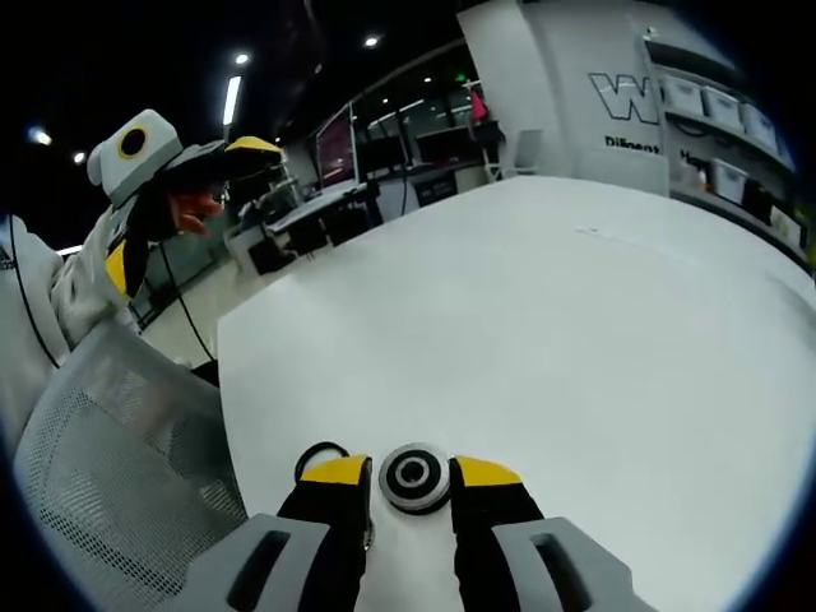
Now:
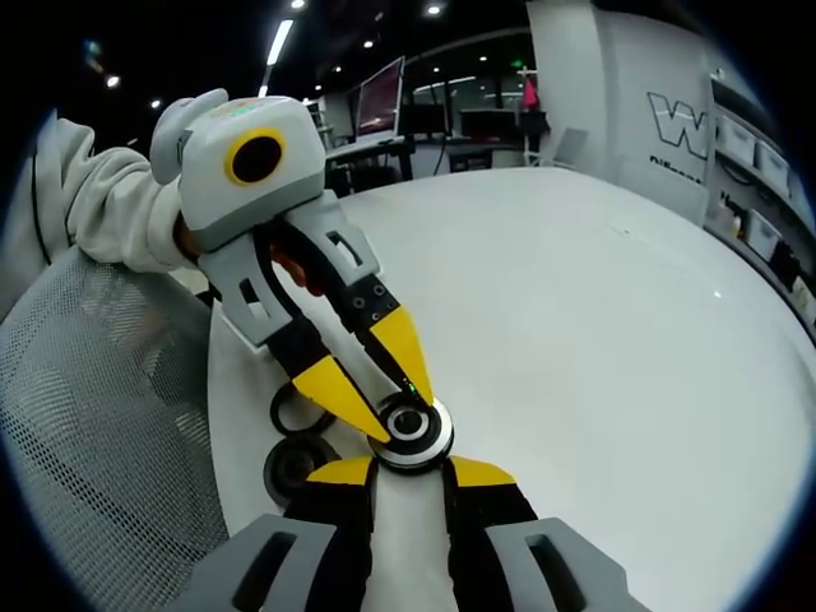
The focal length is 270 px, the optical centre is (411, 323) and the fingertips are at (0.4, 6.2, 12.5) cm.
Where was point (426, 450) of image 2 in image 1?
[429, 493]
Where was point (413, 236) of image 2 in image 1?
[392, 286]
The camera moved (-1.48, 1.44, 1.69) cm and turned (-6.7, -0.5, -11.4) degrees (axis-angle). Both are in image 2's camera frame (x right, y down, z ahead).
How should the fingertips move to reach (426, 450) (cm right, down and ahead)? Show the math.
Same point in image 1: (429, 493)
Lens distortion: too large to triangulate
Depth ≈ 11.3 cm
Right of the camera ≈ 0.7 cm
Down from the camera ≈ 5.8 cm
Offset = (right, down, depth) − fingertips = (0.7, 5.8, 11.3) − (0.4, 6.2, 12.5) = (0.3, -0.4, -1.2) cm
Would the fingertips close on that exact spot? yes
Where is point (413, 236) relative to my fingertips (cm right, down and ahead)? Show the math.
Same point in image 1: (392, 286)
Lens distortion: too large to triangulate
Depth ≈ 33.1 cm
Right of the camera ≈ 0.3 cm
Down from the camera ≈ -11.0 cm
Offset = (right, down, depth) − fingertips = (0.3, -11.0, 33.1) − (0.4, 6.2, 12.5) = (-0.1, -17.2, 20.6) cm
Would the fingertips close on that exact spot? no
